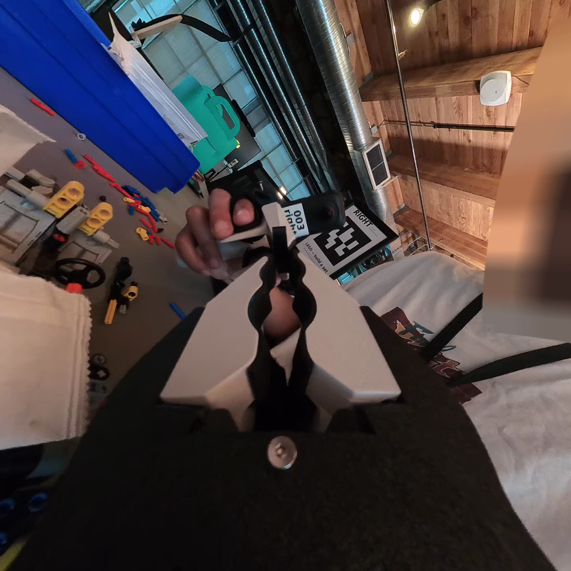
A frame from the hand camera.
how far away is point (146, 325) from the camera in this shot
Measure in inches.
8.1

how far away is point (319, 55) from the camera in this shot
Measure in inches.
119.6

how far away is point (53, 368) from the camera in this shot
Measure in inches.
3.3

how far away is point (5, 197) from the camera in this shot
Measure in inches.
4.7

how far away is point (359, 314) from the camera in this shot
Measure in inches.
3.6

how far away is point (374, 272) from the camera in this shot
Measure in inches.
17.3

